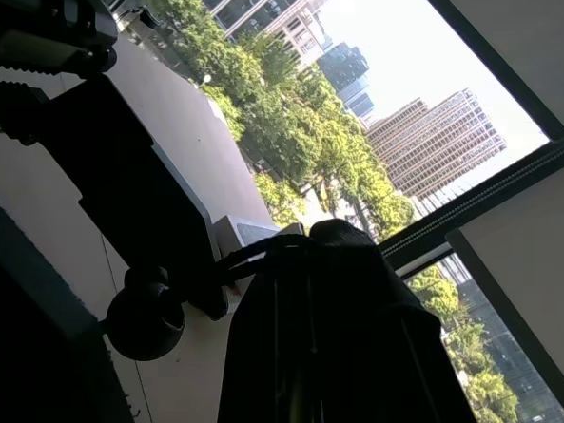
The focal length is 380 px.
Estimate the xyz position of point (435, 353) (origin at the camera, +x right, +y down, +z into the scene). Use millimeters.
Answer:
(24, 23, 60)

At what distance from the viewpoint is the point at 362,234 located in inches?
3.60

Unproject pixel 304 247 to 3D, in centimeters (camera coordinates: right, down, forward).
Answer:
(0.5, 0.8, 8.3)

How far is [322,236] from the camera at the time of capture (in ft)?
0.283

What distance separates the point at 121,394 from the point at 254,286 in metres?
0.033

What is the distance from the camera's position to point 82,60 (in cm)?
12.2

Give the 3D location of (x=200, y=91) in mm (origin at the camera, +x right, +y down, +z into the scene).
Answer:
(-178, -261, 809)

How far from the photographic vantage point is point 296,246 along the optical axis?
0.083m

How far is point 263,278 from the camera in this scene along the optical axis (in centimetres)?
7.9

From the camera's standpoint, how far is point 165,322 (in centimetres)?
10.5

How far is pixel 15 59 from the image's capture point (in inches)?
4.06

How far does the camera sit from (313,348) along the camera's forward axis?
64mm

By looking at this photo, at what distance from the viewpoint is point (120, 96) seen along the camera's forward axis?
0.122 meters
